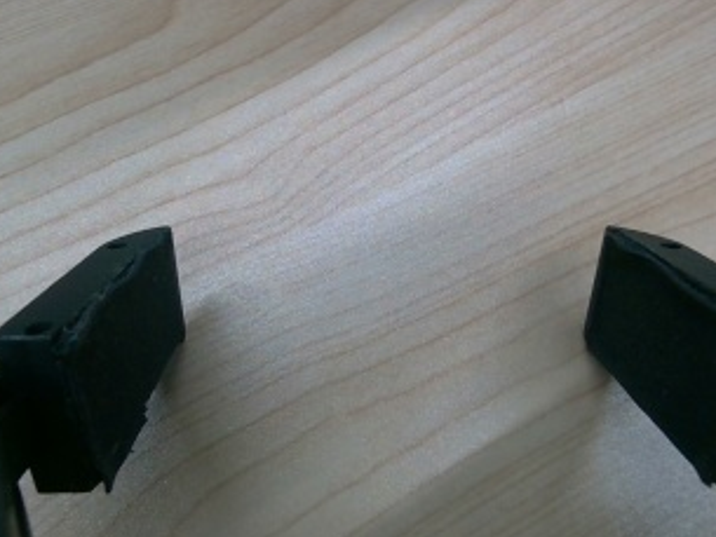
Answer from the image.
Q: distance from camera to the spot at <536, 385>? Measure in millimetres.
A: 102
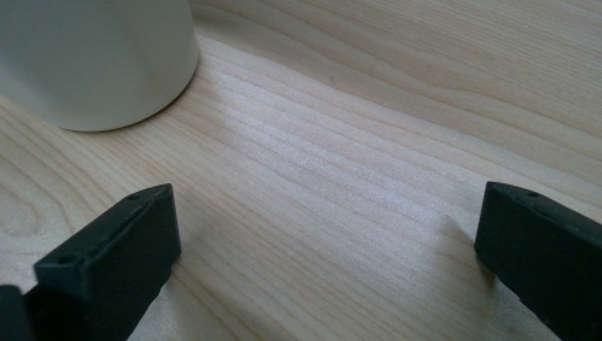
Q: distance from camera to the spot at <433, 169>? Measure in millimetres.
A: 110
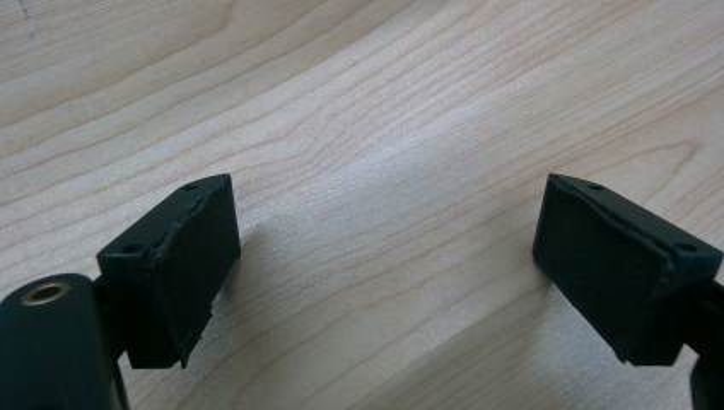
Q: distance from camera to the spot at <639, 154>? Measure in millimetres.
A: 121
